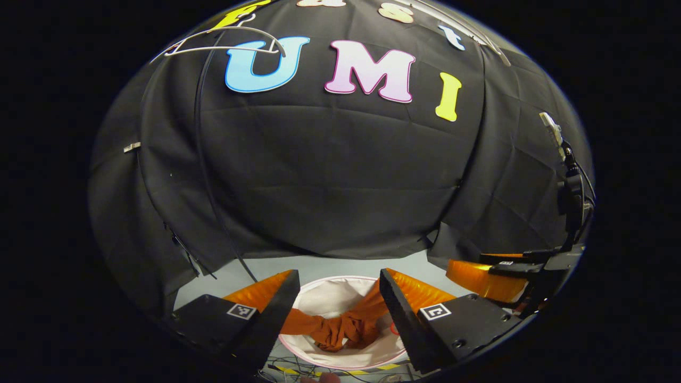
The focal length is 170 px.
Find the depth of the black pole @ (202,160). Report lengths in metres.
0.337 m
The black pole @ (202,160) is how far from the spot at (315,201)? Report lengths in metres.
0.483 m
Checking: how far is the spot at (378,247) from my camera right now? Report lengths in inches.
40.1 in
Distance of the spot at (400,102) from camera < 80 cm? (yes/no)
Yes
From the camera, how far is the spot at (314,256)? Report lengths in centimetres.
105.5 cm
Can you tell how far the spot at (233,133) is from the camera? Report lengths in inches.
19.2 in
